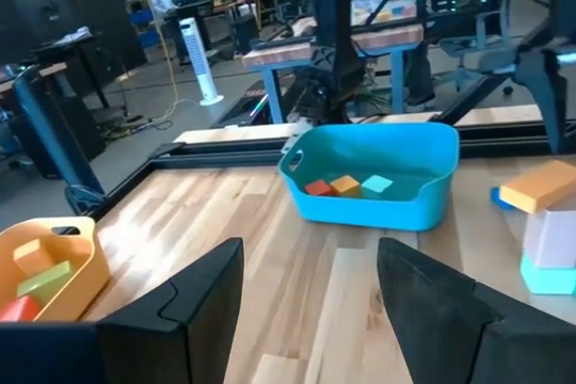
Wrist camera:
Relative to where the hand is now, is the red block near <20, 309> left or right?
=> left
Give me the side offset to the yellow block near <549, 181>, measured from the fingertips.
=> 19.8 cm right
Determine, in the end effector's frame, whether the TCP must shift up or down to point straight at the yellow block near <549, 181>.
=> down
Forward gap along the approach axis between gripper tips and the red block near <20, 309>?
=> 21.5 cm
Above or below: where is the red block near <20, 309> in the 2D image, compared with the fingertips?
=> below
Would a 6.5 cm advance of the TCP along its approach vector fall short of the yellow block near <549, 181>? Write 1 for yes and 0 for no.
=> 1
